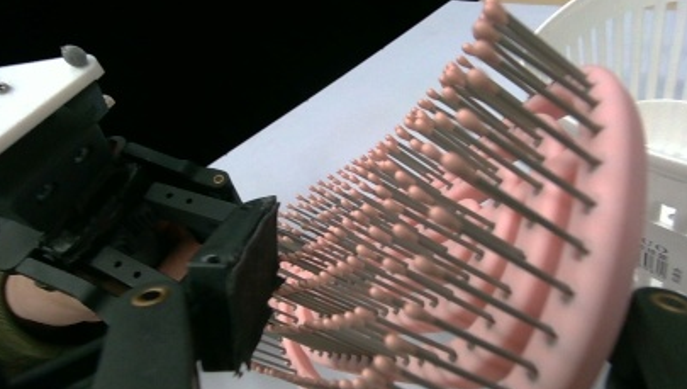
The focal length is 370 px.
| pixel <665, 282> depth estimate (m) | 0.13 |
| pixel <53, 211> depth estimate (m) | 0.13 |
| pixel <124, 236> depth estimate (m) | 0.15 |
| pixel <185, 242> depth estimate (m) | 0.18 |
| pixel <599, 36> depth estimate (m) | 0.18 |
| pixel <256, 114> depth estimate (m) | 1.01 |
